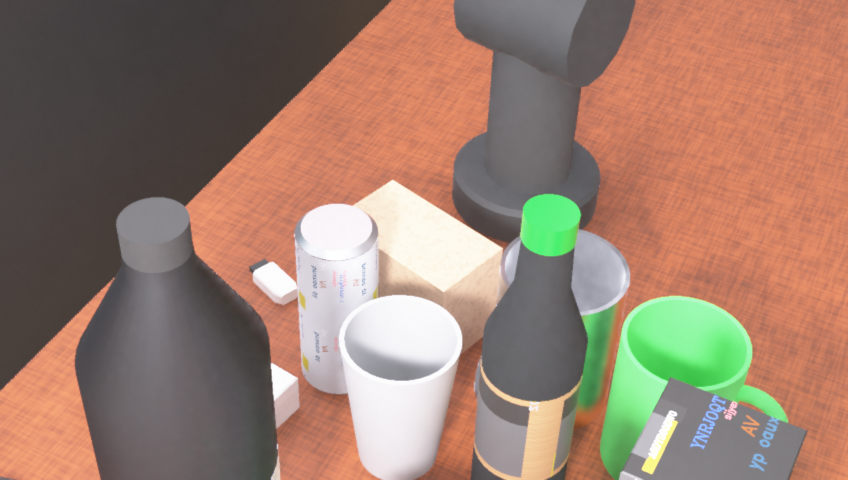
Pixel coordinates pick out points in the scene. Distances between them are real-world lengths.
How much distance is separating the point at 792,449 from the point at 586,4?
0.365m

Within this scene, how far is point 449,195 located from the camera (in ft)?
3.337

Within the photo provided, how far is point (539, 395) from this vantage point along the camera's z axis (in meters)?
0.700

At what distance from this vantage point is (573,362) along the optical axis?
2.276 ft

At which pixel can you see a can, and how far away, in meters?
(332, 285), 0.779 meters

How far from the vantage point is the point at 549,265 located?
0.654 meters

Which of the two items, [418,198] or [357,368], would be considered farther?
[418,198]

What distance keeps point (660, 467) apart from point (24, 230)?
2.653 feet

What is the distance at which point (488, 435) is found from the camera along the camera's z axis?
0.742 metres

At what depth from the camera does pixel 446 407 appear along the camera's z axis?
0.772 metres

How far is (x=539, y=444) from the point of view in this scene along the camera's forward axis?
0.730 meters

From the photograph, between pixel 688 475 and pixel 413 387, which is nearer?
pixel 688 475

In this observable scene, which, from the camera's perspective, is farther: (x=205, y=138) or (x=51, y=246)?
(x=205, y=138)

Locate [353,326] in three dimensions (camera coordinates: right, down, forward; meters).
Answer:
(-0.044, 0.053, 0.765)

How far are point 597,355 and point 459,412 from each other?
0.110 m

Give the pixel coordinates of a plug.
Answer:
[274,282]

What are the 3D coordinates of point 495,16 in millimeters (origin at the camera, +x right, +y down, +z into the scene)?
(50, -157, 868)

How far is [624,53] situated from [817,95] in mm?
182

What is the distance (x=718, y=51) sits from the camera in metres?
1.190
